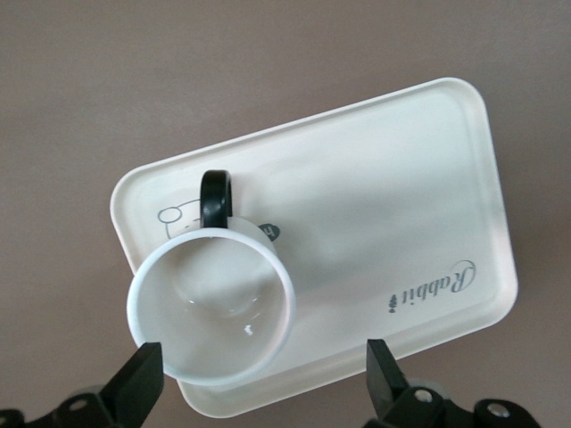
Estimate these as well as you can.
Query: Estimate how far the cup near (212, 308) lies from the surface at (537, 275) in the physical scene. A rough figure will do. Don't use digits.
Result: thirty centimetres
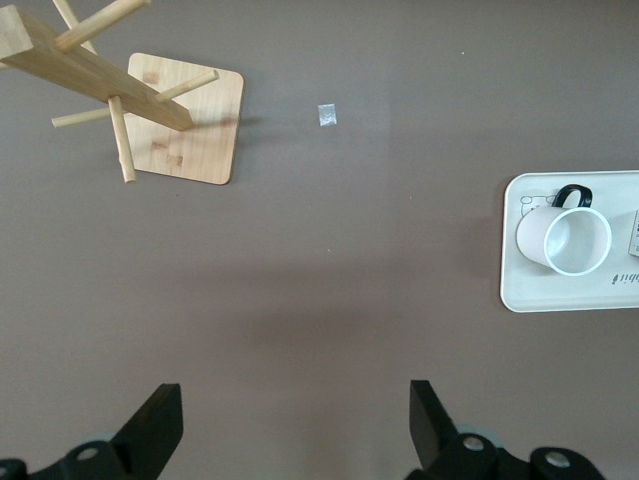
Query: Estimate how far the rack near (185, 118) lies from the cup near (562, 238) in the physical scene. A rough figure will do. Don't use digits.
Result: fifty-nine centimetres
